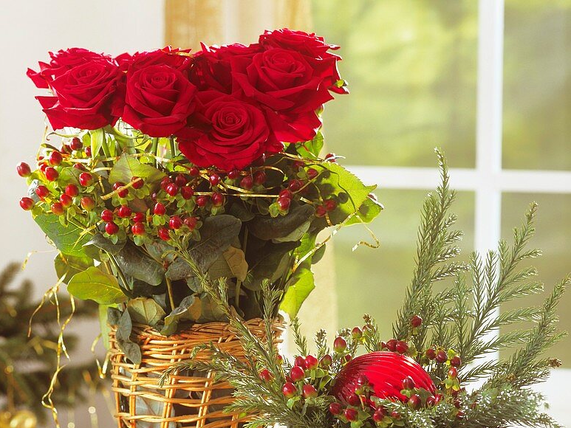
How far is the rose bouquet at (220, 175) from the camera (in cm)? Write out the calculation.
Edge pixels: (21, 205), (380, 205)
Real size ≈ 25.8 cm
Size in pixels = 380 − 21 = 359 px
Focal length ≈ 2220 px
Depth = focal length × real size ÷ size in pixels = 2220 × 25.8 ÷ 359 = 159.5 cm
